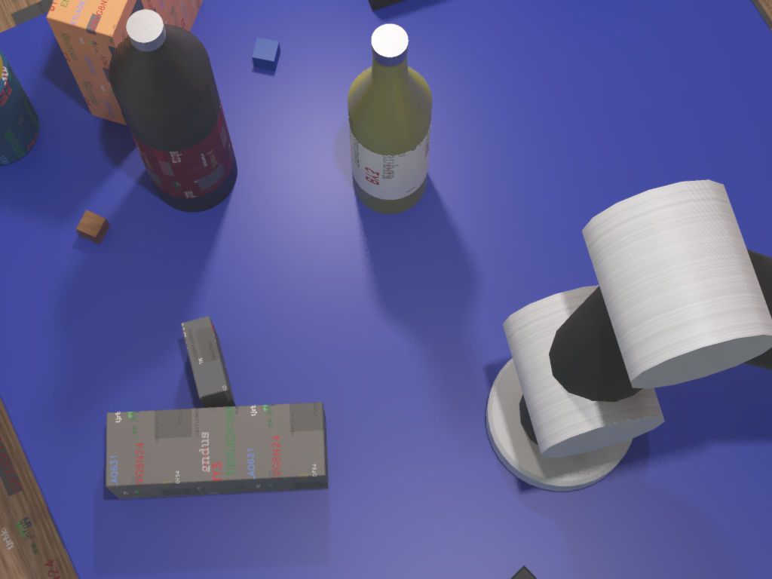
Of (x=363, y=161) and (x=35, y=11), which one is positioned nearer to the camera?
(x=363, y=161)

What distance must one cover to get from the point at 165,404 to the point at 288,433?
0.15 metres

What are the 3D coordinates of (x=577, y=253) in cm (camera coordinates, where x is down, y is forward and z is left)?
(-3.6, 143.2, -19.2)

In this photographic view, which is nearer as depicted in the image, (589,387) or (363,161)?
(589,387)

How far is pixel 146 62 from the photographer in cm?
118.7

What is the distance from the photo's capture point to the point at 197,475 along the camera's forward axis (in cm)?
129.5

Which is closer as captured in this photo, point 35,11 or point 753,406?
point 753,406

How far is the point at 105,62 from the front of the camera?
52.60 inches

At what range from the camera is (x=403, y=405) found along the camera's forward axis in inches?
54.53

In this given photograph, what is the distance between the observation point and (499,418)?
134.5cm

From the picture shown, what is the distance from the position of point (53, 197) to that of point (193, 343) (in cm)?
24.7

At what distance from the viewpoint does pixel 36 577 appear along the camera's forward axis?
6.483 feet

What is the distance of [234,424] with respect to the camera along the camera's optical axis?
1.31m

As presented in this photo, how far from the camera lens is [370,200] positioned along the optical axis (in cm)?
142.5

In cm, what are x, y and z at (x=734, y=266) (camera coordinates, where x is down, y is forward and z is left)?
(-1.6, 97.4, -23.8)

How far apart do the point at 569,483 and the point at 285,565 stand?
0.28 m

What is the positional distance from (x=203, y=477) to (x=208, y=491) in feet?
0.17

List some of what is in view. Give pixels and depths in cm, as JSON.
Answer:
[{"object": "box", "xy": [216, 450], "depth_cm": 130.1}, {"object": "block", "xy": [266, 54], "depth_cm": 147.4}]
